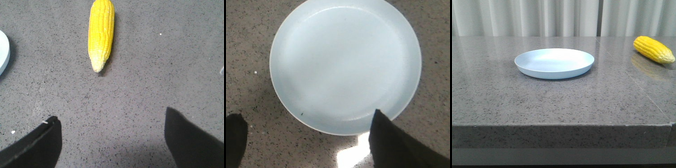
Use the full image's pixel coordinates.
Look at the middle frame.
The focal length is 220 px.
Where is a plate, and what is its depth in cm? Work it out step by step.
Position in the image: (344, 59)
Opposite edges: (276, 93), (413, 31)
Apparent span = √((413 − 276)² + (93 − 31)²) = 150 px
Real span ≈ 18.4 cm
Depth = focal length × real span ÷ apparent span = 220 × 18.4 ÷ 150 = 27.0 cm
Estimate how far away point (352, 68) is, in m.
0.286
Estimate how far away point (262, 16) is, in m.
0.310
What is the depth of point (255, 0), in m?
0.314
